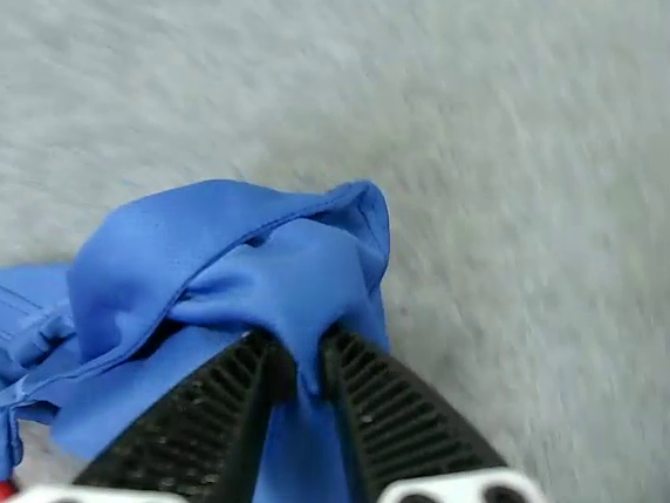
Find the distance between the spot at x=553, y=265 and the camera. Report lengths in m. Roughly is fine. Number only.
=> 0.35
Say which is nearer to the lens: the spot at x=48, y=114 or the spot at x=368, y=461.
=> spot at x=368, y=461
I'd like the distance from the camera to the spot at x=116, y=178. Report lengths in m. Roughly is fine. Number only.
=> 0.34
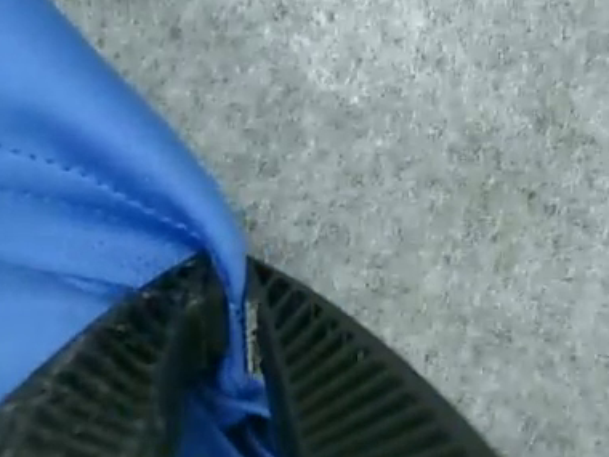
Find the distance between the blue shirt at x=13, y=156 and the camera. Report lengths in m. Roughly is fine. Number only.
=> 0.13
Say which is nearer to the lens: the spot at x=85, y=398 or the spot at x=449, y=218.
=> spot at x=85, y=398
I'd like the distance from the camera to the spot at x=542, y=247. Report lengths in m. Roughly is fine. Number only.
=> 0.18
